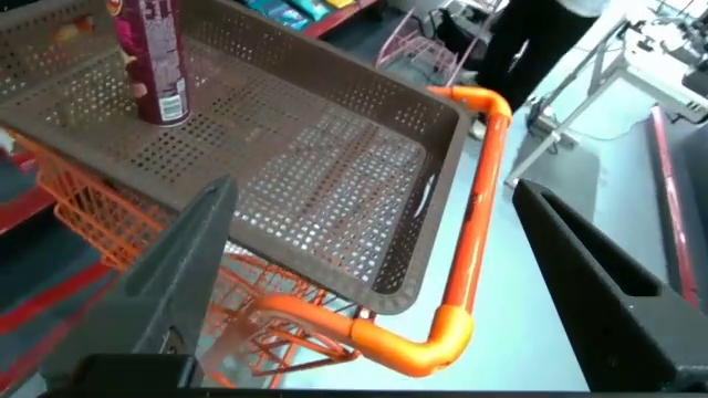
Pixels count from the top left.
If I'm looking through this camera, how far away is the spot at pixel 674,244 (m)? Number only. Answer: 1.72
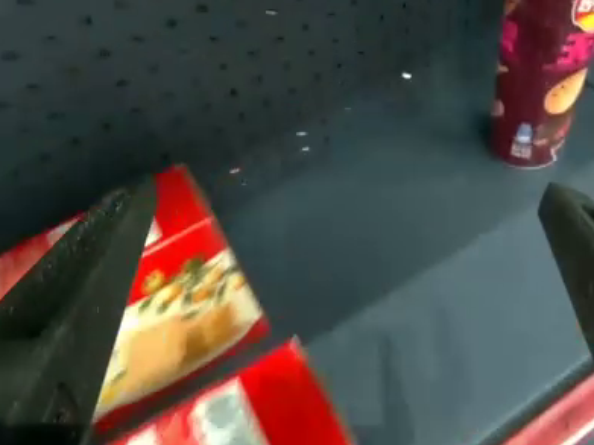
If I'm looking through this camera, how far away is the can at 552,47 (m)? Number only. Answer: 0.34
